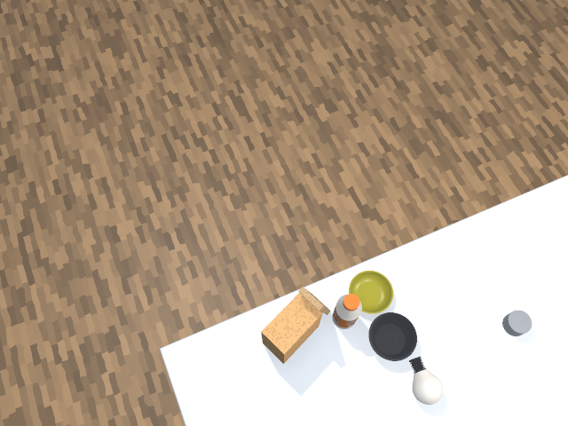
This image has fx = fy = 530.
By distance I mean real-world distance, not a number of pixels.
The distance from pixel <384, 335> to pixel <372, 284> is 0.111 m.
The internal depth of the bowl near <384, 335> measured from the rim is 0.029 m.
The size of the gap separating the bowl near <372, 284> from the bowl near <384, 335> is 0.009 m.
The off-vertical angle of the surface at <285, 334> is 90 deg.
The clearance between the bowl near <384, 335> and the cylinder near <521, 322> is 0.191 m.
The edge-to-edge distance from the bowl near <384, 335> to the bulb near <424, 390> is 0.007 m.
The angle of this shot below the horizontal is 65 deg.
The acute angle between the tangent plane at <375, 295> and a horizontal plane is 0 deg.
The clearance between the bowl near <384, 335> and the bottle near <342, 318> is 0.029 m.
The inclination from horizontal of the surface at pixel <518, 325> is 0 deg.
